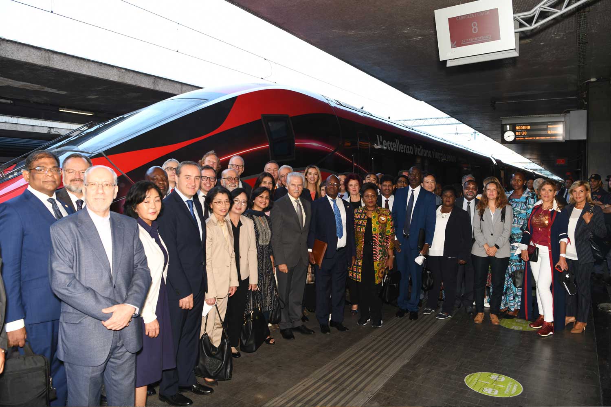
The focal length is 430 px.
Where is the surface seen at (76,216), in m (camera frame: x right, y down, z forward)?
(-1.34, 0.08, 2.53)

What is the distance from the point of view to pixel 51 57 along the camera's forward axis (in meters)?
8.51

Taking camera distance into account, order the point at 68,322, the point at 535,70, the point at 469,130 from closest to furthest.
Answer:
the point at 68,322 → the point at 535,70 → the point at 469,130

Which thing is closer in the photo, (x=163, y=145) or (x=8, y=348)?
(x=8, y=348)

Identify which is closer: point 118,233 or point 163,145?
point 118,233

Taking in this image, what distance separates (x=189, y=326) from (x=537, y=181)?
5440 mm

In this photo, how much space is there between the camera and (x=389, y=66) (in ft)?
32.4

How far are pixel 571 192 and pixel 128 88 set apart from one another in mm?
9691

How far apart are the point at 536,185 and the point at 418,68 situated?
4.67m

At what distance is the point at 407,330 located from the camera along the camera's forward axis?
211 inches

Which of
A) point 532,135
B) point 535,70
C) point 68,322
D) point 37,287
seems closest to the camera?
point 68,322

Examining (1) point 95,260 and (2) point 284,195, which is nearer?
(1) point 95,260

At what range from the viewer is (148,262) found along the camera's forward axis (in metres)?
3.00

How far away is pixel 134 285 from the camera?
2.70 metres

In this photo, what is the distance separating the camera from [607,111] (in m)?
11.1

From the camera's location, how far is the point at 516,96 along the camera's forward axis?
13070 millimetres

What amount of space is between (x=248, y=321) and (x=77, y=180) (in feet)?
6.96

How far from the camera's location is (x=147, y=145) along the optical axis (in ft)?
17.2

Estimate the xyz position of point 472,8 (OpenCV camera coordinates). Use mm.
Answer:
(2135, -2494, 5508)

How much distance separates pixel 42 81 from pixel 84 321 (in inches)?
354

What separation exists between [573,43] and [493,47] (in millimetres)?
4121

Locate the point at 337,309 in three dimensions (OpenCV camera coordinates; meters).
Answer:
(0.40, 1.33, 5.42)

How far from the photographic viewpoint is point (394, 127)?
10703mm
